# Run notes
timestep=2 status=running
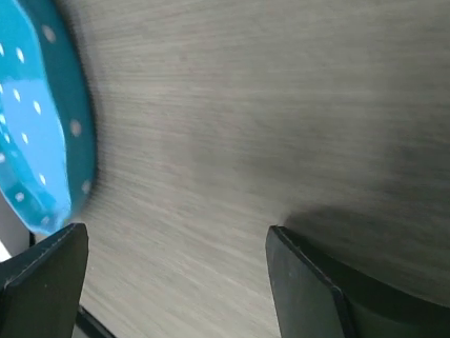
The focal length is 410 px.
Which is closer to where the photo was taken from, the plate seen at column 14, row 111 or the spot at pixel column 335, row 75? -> the spot at pixel column 335, row 75
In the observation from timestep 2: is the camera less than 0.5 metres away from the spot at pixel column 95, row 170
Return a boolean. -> true
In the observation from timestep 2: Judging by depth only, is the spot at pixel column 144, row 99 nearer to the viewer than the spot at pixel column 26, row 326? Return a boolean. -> false
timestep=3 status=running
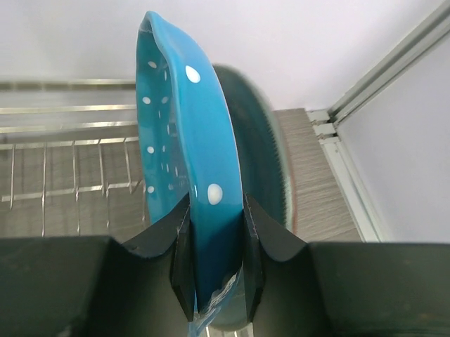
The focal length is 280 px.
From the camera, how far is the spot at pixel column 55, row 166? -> 0.333 metres
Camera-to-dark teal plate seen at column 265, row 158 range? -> 0.167 metres
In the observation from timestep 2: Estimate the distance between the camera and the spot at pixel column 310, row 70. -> 0.124 metres
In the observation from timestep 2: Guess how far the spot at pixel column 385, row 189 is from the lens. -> 0.118 metres
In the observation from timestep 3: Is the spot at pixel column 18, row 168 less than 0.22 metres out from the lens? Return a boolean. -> false
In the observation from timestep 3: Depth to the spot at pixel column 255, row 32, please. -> 0.299 metres
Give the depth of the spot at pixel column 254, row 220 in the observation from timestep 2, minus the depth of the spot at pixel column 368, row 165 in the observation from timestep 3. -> -0.346 metres
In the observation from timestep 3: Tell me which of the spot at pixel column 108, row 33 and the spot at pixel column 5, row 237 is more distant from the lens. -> the spot at pixel column 5, row 237
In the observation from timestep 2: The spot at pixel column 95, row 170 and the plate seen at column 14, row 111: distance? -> 0.105 metres
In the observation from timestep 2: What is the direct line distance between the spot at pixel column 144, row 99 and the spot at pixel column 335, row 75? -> 0.097 metres
